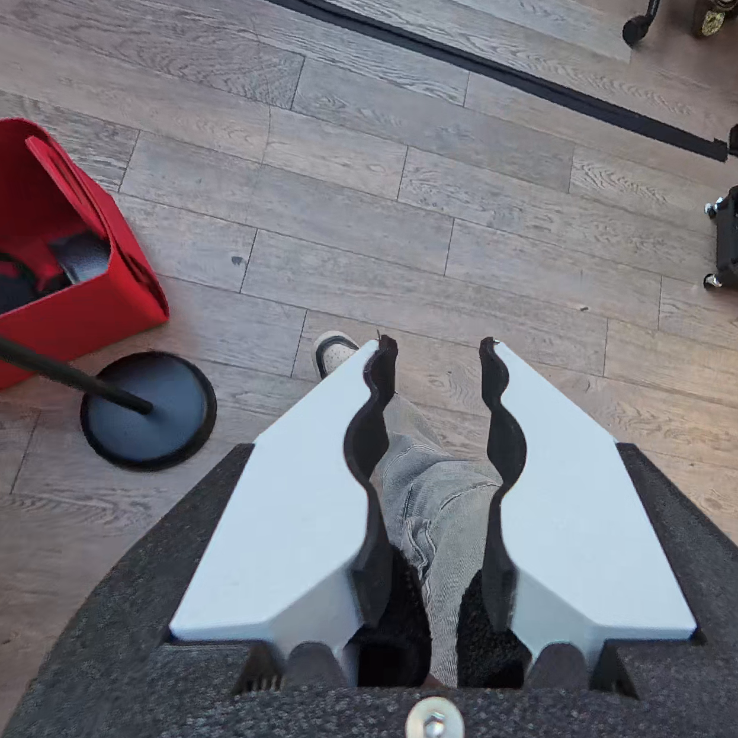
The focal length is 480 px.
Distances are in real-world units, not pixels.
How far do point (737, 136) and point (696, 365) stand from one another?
0.761 m

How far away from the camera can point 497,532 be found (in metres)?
0.072

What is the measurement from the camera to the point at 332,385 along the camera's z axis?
11.5 cm

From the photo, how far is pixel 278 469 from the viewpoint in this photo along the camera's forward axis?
3.58 inches

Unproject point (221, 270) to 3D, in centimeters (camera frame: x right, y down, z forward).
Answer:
(-32.0, -21.6, 116.1)

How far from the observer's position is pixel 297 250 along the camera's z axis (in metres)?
1.186

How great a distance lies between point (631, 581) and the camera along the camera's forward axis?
0.062m

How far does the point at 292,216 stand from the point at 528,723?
1.240 meters

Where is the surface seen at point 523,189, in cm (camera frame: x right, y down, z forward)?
(42.5, -48.2, 127.3)

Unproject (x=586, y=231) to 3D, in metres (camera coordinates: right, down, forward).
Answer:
(0.599, -0.376, 1.255)

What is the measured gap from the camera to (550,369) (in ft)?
3.777

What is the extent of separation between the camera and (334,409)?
106 mm

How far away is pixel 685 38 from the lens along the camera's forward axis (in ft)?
4.751

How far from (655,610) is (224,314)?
3.750ft

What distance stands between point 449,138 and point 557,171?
1.020ft

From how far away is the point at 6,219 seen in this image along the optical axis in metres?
1.079
